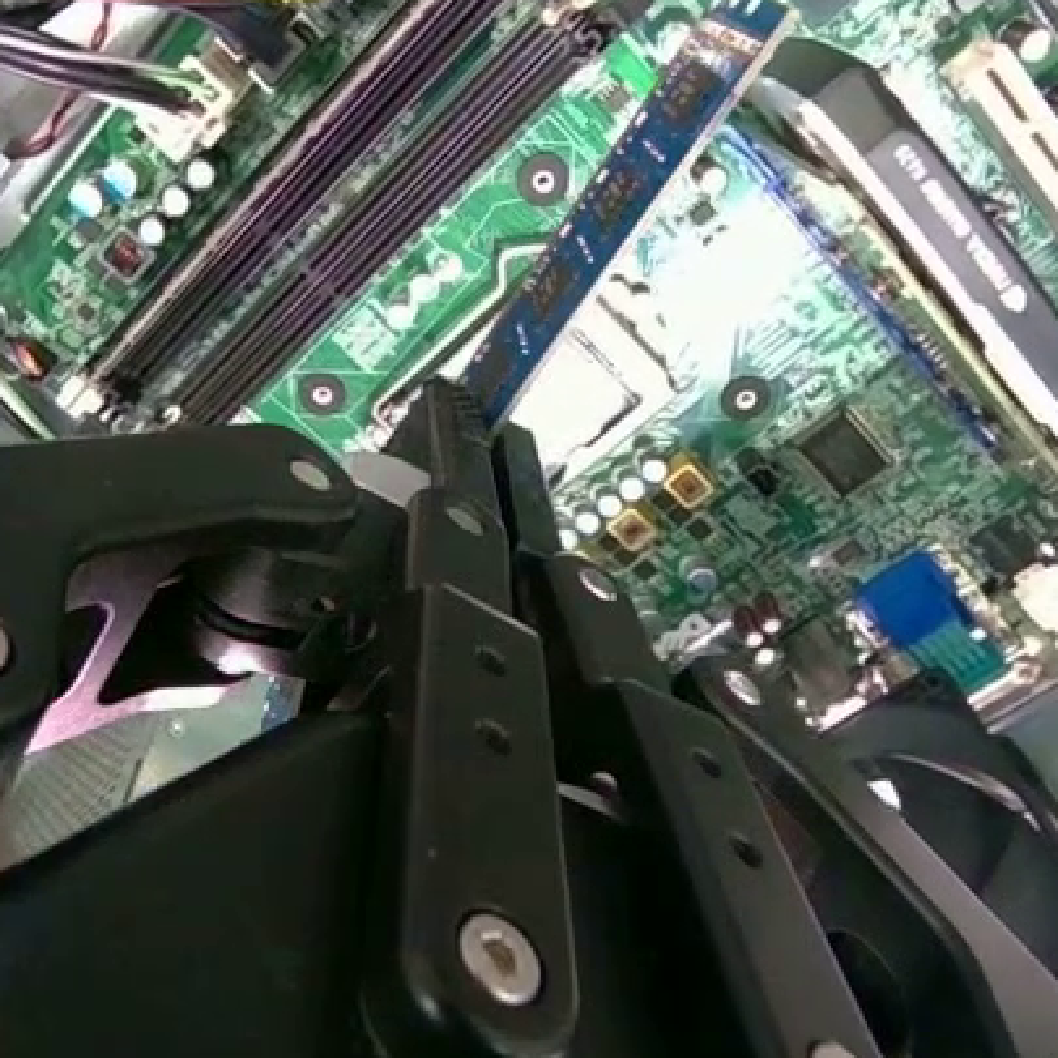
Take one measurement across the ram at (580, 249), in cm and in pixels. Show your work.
Real size ≈ 7.2 cm
Endpoints: (476, 393), (761, 0)
Apparent size = √((761 − 476)² + (393 − 0)²) = 485 px
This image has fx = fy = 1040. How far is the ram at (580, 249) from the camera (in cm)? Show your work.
Distance from the camera = focal length × real size / apparent size = 1040 × 7.2 / 485 = 15.4 cm
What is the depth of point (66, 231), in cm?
24.7
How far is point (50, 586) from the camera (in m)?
0.083
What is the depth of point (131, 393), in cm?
25.6
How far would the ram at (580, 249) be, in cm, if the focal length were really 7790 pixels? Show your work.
Distance from the camera = focal length × real size / apparent size = 7790 × 7.2 / 485 = 115.6 cm
